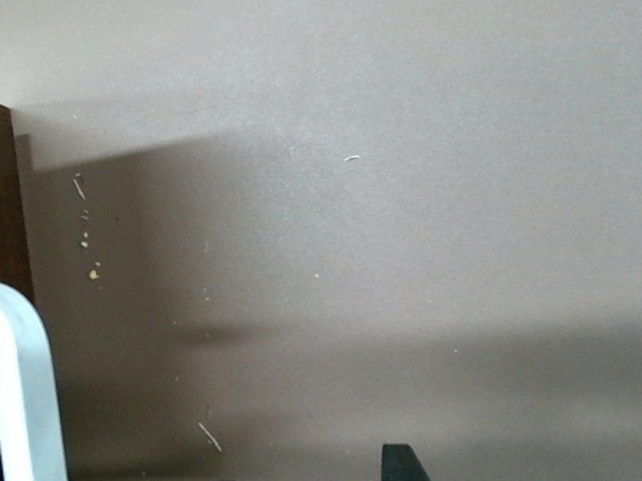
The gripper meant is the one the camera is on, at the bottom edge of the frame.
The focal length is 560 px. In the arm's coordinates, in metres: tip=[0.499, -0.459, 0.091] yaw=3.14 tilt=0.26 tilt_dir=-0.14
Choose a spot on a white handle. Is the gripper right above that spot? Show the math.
White handle: at (7, 430)
Where the gripper would land: (287, 367)
Offset right in the picture ≈ -0.031 m
Offset up in the picture ≈ 0.026 m (measured parallel to the ground, though from here the point appears below the landing spot)
Picture right, in the arm's axes = (cos(yaw), sin(yaw)) = (cos(3.14), sin(3.14)) = (-1.000, 0.002)
Picture up, in the arm's axes = (-sin(yaw), cos(yaw)) = (-0.002, -1.000)
Move = offset right * picture right + offset up * picture up = -0.031 * (-1.000, 0.002) + 0.026 * (-0.002, -1.000) = (0.031, -0.026) m
Target = tip + move = (0.499, -0.459) + (0.031, -0.026) = (0.530, -0.485) m
Length of the move = sqrt(0.031^2 + (-0.026)^2) = 0.040 m
Lined up (within 0.02 m)? 0.040 >= 0.02, so no
